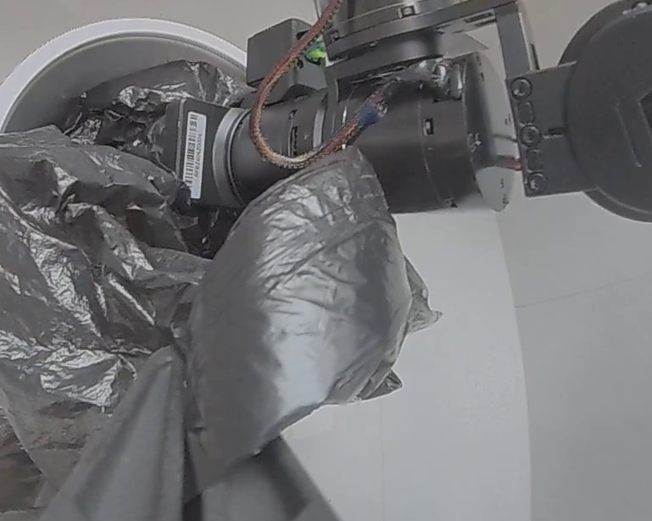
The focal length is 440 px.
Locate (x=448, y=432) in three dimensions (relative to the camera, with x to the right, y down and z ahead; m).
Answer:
(0.212, 0.290, 0.767)

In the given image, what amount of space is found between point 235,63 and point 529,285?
887 millimetres

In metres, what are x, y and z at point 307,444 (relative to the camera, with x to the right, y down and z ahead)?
(-0.014, 0.232, 0.566)

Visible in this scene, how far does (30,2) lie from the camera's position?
0.382 meters

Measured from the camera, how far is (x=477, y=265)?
0.930m

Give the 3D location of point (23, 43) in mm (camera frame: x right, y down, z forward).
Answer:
(-339, -238, 374)

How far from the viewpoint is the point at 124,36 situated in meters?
0.216

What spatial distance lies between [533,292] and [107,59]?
0.969 metres

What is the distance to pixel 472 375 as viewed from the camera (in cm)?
84.1

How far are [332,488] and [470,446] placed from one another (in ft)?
1.074

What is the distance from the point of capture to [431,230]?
842 millimetres

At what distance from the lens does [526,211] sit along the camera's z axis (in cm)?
97.8

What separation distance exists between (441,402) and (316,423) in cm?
27.2

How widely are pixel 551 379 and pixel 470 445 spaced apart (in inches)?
10.24

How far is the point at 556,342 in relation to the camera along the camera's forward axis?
3.070ft

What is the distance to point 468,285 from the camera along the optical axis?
0.890 metres

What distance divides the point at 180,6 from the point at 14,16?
0.251 metres

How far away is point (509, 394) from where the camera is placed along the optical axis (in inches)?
36.57
